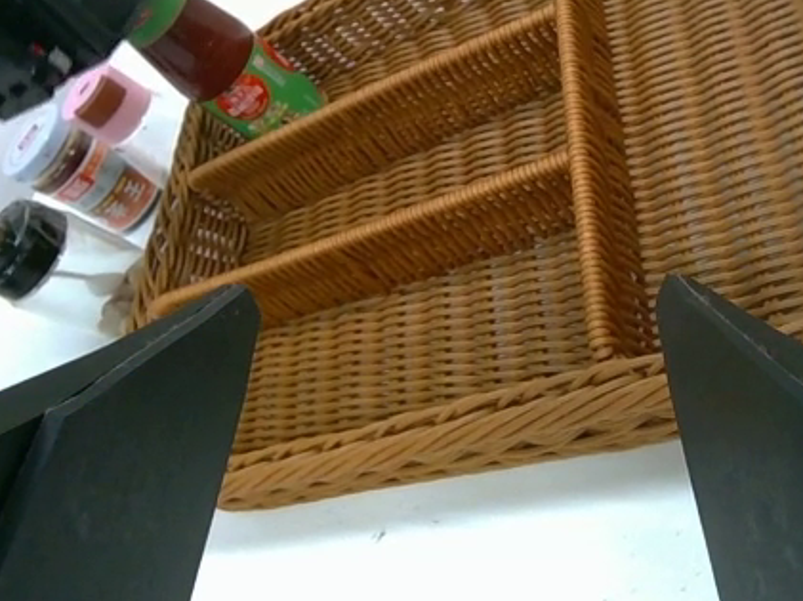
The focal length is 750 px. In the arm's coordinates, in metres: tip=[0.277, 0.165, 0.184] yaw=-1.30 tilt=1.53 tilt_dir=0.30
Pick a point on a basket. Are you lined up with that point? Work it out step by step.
Basket: at (681, 54)
Going straight down, the gripper lands at: (716, 481)
Gap right in the picture ≈ 0.023 m (measured in the arm's xy plane; from this camera angle, the point appears left of the landing spot)
Gap up in the picture ≈ 0.188 m
Picture right, in the arm's axes = (cos(yaw), sin(yaw)) = (cos(-1.30), sin(-1.30)) = (0.267, -0.964)
Picture up, in the arm's axes = (-sin(yaw), cos(yaw)) = (0.964, 0.267)
Move = gap right · picture right + gap up · picture up = 0.023 · (0.267, -0.964) + 0.188 · (0.964, 0.267) = (0.187, 0.028) m
New position = tip + move = (0.277, 0.165) + (0.187, 0.028) = (0.464, 0.193) m
Length of the move = √(0.187² + 0.028²) = 0.189 m
Lined up (within 0.02 m)? 0.189 ≥ 0.02, so no
